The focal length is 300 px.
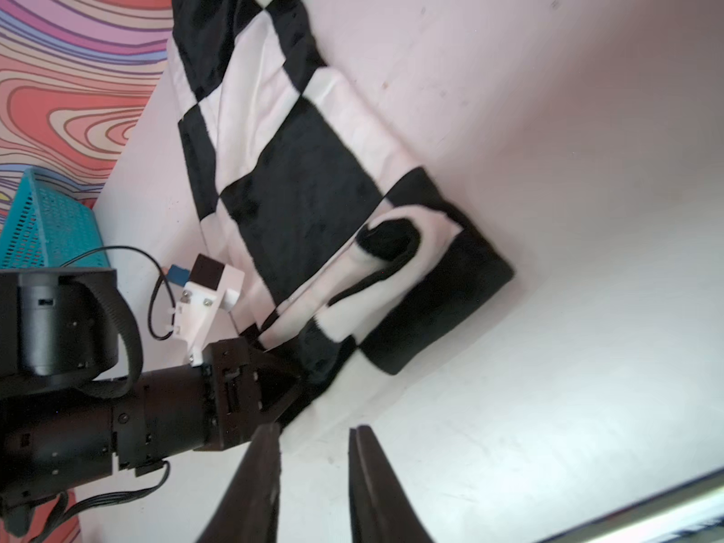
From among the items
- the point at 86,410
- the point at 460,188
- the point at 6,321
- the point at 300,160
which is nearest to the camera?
the point at 6,321

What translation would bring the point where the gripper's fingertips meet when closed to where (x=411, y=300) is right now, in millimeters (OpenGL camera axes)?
(47, 30, -141)

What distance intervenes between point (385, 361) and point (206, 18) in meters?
0.468

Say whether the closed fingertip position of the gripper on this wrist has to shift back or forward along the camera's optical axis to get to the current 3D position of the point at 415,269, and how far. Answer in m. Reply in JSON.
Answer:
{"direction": "forward", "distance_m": 0.117}

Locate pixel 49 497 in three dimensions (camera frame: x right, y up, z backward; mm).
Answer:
(-175, -119, -151)

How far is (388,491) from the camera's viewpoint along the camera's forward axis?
2.67 inches

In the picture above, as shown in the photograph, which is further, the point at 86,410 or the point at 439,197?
the point at 439,197

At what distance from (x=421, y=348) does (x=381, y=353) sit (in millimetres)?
30

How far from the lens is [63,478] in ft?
0.498

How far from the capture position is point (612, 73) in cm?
22.8

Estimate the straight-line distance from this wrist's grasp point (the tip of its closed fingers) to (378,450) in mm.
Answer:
22

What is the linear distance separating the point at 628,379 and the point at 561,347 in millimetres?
36

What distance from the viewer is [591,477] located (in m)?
0.207

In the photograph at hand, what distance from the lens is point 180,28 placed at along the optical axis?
1.404 feet

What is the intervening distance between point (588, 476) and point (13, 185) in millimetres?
877

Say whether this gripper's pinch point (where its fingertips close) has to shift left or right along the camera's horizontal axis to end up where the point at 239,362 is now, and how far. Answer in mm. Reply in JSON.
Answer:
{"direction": "left", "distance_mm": 81}

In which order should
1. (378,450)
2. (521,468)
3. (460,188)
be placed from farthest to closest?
(460,188), (521,468), (378,450)

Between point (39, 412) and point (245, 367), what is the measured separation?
11.7 centimetres

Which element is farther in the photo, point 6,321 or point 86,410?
point 86,410

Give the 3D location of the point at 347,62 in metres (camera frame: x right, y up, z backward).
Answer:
(-0.017, 0.206, -0.323)

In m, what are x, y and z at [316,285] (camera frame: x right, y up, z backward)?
(-0.043, -0.012, -0.281)

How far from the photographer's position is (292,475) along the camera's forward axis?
0.293 metres

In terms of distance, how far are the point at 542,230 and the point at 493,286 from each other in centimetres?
5.3

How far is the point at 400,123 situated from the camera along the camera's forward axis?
287 millimetres

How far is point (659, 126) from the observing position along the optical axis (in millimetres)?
215

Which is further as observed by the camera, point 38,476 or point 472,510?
point 472,510

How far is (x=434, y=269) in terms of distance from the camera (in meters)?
0.234
